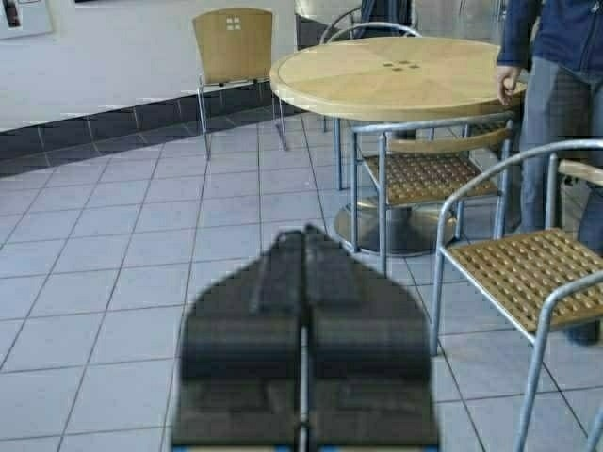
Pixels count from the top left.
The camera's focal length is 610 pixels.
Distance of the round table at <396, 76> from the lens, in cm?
206.7 cm
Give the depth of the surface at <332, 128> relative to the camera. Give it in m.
3.403 m
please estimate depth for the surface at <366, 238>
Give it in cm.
232.5 cm
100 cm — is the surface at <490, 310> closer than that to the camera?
No
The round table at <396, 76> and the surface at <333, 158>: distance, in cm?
101.6 cm
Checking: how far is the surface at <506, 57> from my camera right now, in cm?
176.3 cm
